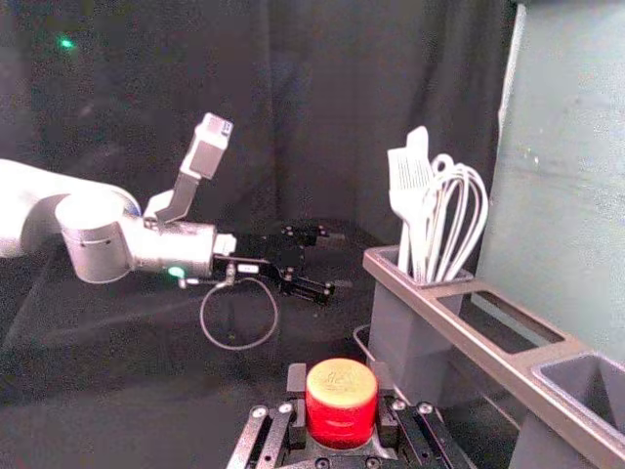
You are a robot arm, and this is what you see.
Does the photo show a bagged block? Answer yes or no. no
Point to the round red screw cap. x=341, y=403
